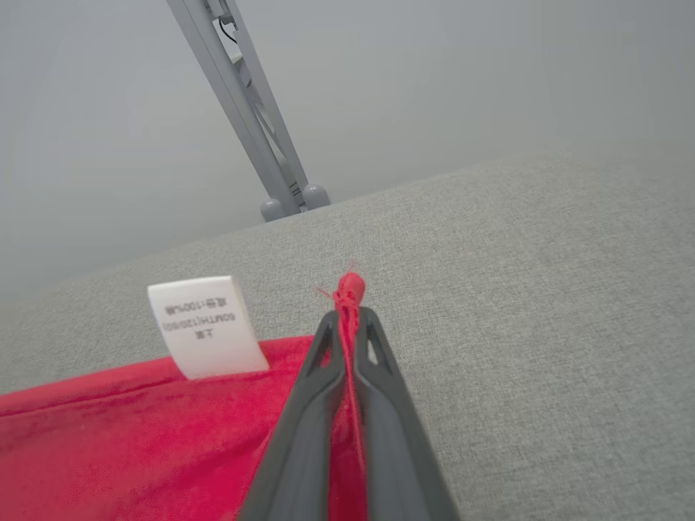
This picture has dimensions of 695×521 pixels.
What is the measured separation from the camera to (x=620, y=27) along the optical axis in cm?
45.9

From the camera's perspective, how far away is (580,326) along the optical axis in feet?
0.523

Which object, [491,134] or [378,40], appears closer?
[378,40]

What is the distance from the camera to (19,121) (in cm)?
50.2

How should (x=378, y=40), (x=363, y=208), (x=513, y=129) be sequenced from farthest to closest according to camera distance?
(x=513, y=129), (x=378, y=40), (x=363, y=208)

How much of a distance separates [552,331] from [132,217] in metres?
0.648

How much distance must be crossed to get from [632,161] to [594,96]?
0.347m

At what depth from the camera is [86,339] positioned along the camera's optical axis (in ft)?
0.846

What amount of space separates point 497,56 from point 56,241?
0.766 m

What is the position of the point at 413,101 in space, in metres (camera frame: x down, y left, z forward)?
(-0.221, -0.091, 0.515)

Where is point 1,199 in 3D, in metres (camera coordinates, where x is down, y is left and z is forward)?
(-0.102, 0.571, 0.573)

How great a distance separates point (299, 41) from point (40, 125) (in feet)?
1.279

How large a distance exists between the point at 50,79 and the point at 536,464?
66.0cm

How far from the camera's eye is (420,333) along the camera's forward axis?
0.583 feet

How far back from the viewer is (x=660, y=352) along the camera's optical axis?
142 mm

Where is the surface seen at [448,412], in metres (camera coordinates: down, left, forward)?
(0.063, -0.042, 0.144)

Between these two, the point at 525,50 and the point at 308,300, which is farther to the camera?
the point at 525,50

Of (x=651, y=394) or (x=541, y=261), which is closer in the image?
(x=651, y=394)

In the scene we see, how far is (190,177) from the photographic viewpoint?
1.868ft

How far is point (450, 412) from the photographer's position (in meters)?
0.144

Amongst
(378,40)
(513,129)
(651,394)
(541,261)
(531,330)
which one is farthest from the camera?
(513,129)

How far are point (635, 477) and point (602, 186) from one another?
18.2 centimetres

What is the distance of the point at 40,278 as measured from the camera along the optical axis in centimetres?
67.7
